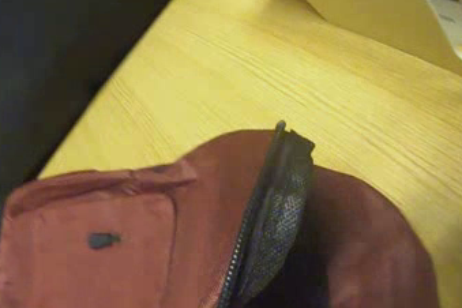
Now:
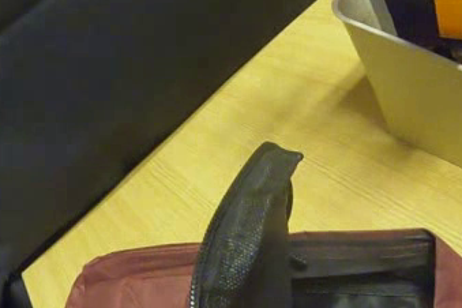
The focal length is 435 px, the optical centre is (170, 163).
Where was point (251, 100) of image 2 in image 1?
[201, 2]
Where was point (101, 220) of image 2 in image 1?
[71, 147]
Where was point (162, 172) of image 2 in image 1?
[118, 93]
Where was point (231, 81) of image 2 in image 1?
out of view
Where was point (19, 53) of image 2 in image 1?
out of view
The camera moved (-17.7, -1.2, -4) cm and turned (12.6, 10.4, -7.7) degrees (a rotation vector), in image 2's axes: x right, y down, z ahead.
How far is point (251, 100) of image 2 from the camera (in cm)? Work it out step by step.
Match in image 1: (201, 2)
Lens distortion: too large to triangulate
Depth ≈ 66.0 cm
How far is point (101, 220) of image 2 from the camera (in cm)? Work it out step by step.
Match in image 1: (71, 147)
Lens distortion: too large to triangulate
Depth ≈ 68.9 cm
